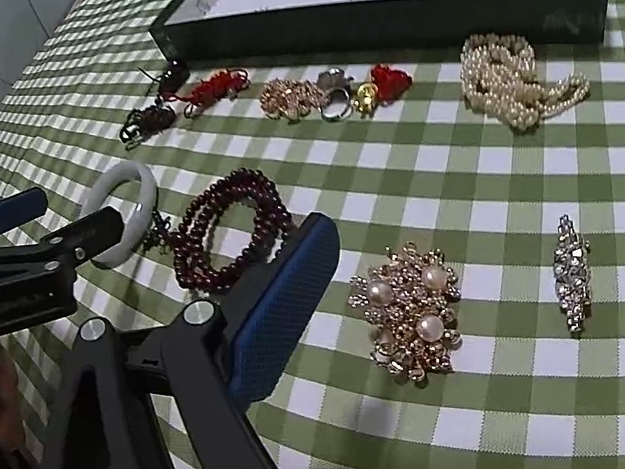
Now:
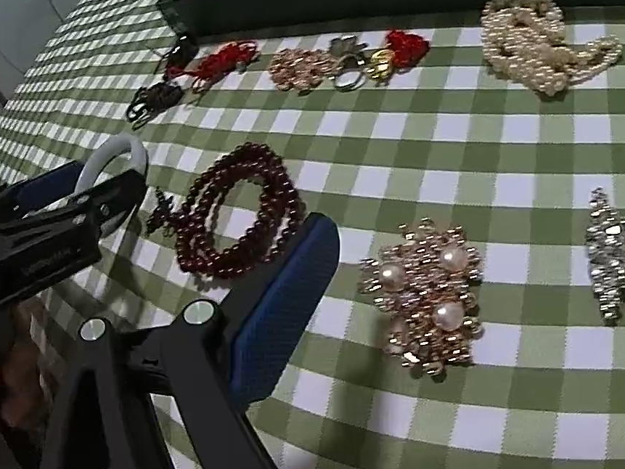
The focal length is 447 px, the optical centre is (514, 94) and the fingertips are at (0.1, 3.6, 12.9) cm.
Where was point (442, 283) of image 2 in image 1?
[424, 299]
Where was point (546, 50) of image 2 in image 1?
[519, 87]
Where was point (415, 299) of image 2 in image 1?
[400, 313]
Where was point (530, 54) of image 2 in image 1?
[505, 91]
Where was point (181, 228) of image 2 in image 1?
[179, 247]
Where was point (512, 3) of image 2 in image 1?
[489, 41]
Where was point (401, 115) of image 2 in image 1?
[385, 146]
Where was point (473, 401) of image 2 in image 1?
[453, 404]
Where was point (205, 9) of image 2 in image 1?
[196, 35]
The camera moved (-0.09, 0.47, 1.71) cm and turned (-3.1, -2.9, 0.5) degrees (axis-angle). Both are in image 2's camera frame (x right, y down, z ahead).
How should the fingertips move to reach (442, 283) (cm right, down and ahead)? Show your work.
Same point in image 1: (424, 299)
Lens distortion: too large to triangulate
Depth ≈ 12.9 cm
Right of the camera ≈ -2.3 cm
Down from the camera ≈ 5.9 cm
Offset = (right, down, depth) − fingertips = (-2.3, 5.9, 12.9) − (0.1, 3.6, 12.9) = (-2.4, 2.3, 0.0) cm
Between the fingers? no
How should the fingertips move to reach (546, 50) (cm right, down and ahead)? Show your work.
Same point in image 1: (519, 87)
Lens distortion: small
Corrected for the turn = (519, 87) rotated by (3.1, 2.9, -0.5) degrees = (542, 63)
Disparity in y = 63 − 50 = 13 px
Pixels from centre = 63 − 94 = -31 px
Depth = (focal length × move down − pixels from centre × move ahead) / disparity = (447 × 0.47 − (-31) × 1.71) / 13 = (210.09 − (-53.01)) / 13 = 263.1 / 13 = 20.2 cm
Right of the camera = (x − centre x) × depth / focal length = (546 − 514) × 20.2 / 447 = 1.4 cm
Down from the camera = (y − centre y) × depth / focal length = (50 − 94) × 20.2 / 447 = -2.0 cm
Offset = (right, down, depth) − fingertips = (1.4, -2.0, 20.2) − (0.1, 3.6, 12.9) = (1.3, -5.6, 7.3) cm
Between the fingers? no
